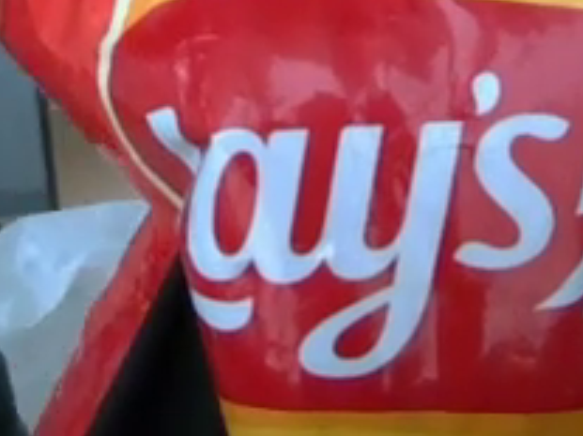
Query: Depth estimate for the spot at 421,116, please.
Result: Looks like 6.4 cm.
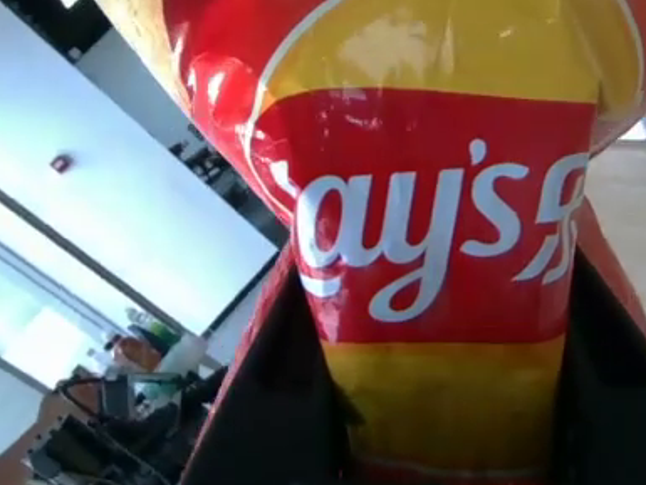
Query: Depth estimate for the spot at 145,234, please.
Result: Looks like 371.2 cm.
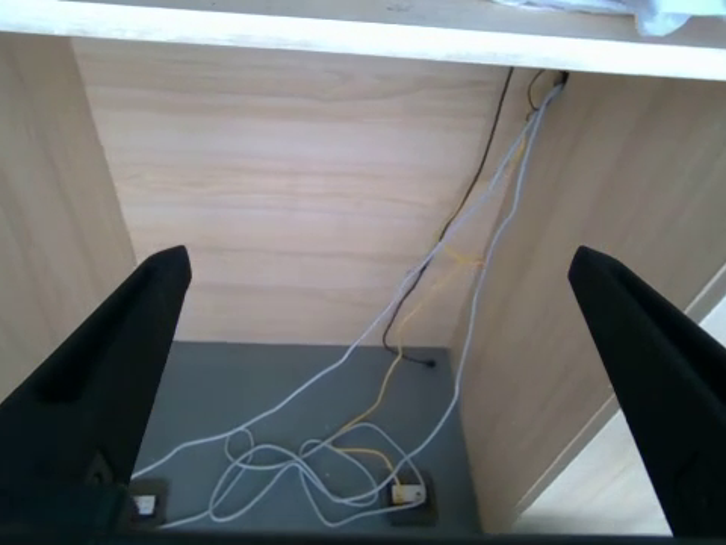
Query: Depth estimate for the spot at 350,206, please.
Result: Looks like 101.6 cm.
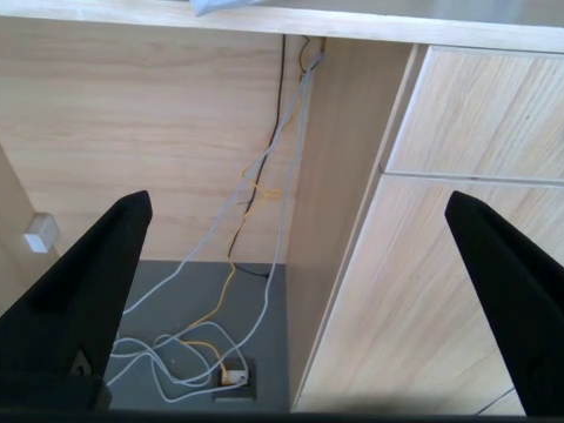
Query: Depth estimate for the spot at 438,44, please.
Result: Looks like 26.3 cm.
